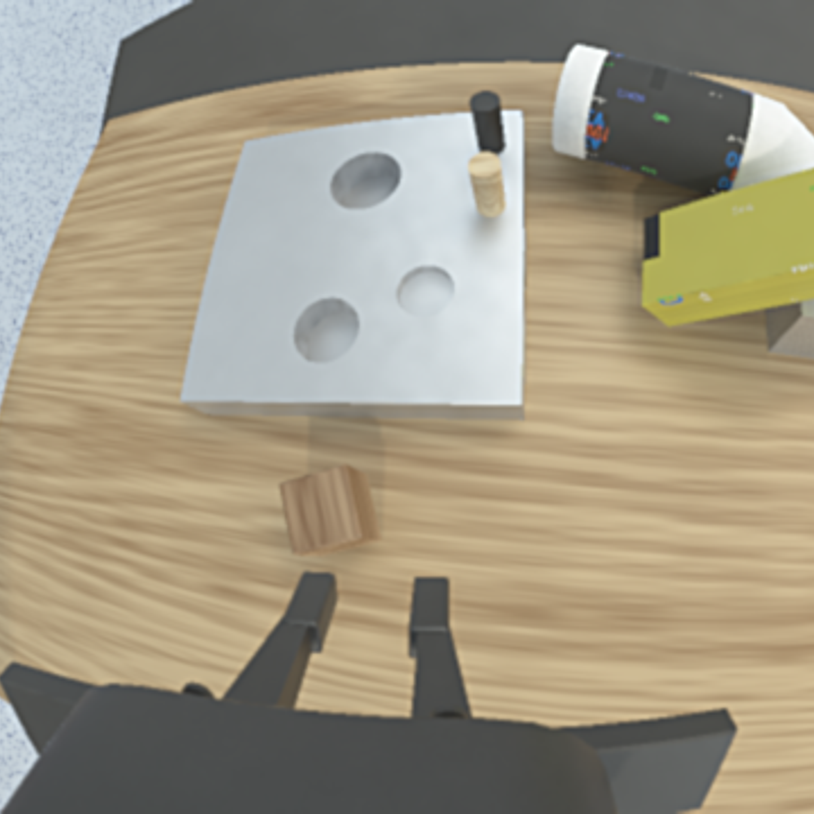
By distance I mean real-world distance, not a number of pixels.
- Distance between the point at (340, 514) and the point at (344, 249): 4 inches
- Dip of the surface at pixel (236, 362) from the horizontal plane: 0°
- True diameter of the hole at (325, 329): 1 inch
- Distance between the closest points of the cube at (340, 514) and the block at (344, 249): 1 inch
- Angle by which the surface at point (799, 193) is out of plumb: 50°
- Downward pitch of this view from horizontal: 69°
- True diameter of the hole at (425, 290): 1 inch
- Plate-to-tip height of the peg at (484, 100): 1 inch
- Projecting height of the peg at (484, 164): 1 inch
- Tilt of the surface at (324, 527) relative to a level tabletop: 0°
